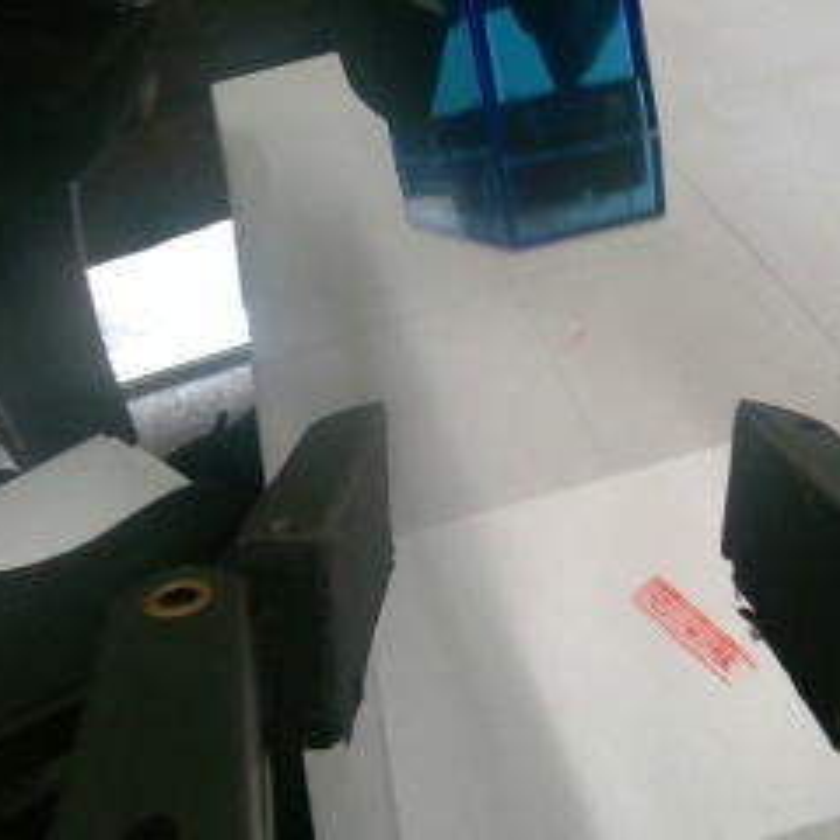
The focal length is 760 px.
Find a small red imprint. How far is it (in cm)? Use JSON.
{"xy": [659, 600], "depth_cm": 21.0}
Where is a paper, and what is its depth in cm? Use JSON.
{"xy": [99, 481], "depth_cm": 29.7}
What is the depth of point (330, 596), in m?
0.075
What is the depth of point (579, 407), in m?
0.257
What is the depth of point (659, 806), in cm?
17.7
